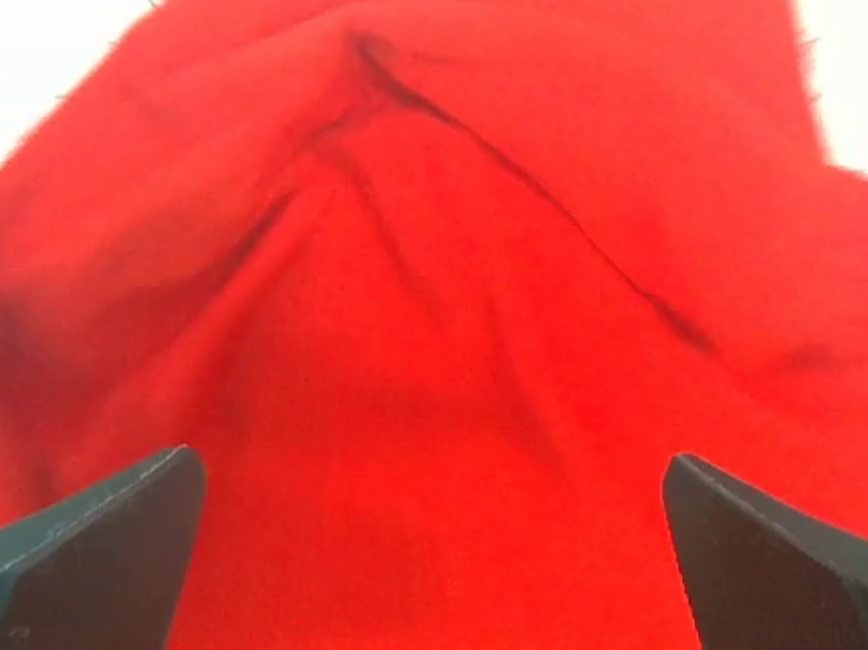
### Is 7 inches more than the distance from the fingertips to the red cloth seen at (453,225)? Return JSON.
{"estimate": true}

